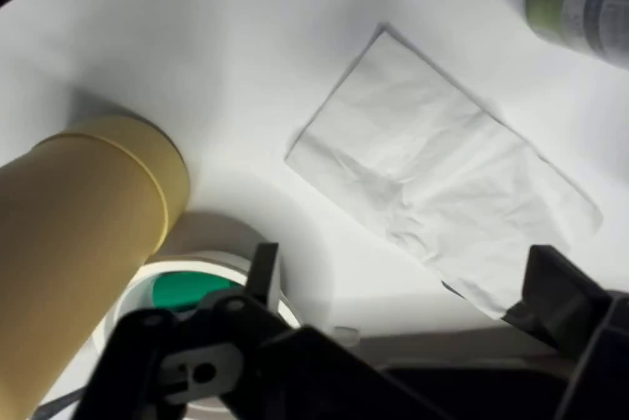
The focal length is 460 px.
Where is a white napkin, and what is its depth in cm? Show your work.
Location: (433, 175)
Endpoints: (398, 246), (496, 121)
Span in the image = sqrt((496 - 398)**2 + (246 - 121)**2) = 159 px
Actual span ~ 11.0 cm
Distance = focal length * actual span / span in the image = 460 * 11.0 / 159 = 31.8 cm
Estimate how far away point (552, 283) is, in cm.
14.0
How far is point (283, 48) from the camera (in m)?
0.284
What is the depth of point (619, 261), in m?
0.335
